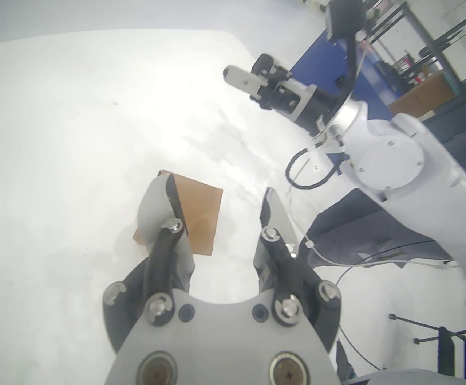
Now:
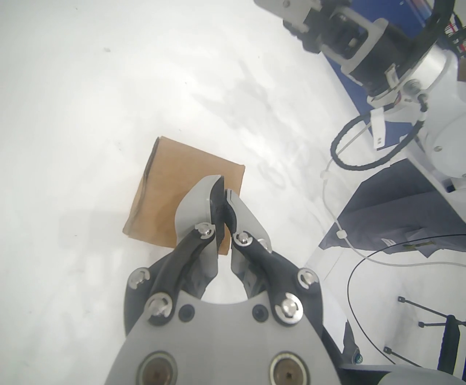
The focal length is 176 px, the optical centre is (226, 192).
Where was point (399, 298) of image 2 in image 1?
[390, 315]
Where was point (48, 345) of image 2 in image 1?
[58, 346]
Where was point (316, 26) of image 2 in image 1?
[265, 95]
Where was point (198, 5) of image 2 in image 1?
[185, 68]
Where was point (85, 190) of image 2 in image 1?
[96, 211]
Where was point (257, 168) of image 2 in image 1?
[235, 192]
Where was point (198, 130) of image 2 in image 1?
[187, 163]
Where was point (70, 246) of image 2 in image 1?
[82, 257]
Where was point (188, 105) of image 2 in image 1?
[179, 145]
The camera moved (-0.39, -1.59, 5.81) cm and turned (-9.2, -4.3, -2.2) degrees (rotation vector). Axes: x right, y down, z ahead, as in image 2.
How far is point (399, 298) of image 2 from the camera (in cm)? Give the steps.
Same point in image 1: (390, 315)
Lens distortion: too large to triangulate
Depth ~ 143.6 cm
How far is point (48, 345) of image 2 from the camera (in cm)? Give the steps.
Same point in image 1: (58, 346)
Lens distortion: too large to triangulate
Depth ~ 14.2 cm
